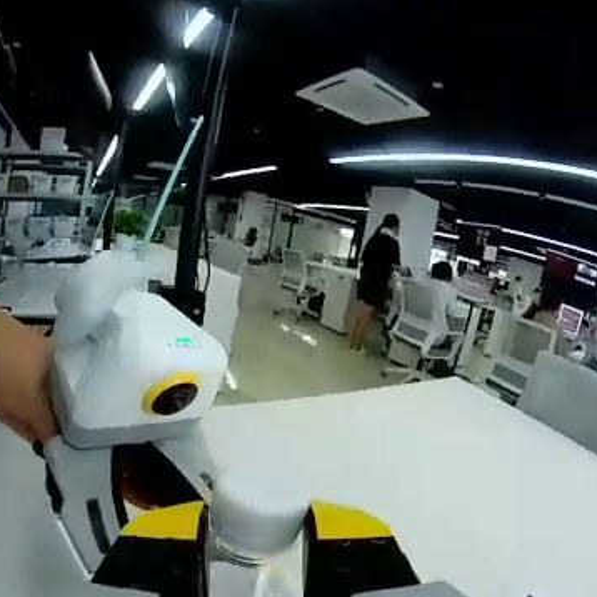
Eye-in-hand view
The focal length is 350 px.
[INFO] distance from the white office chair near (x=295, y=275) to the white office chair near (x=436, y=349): 243.8 centimetres
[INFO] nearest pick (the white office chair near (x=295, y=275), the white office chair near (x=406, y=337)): the white office chair near (x=406, y=337)
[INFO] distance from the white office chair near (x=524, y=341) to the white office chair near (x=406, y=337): 106.6 centimetres
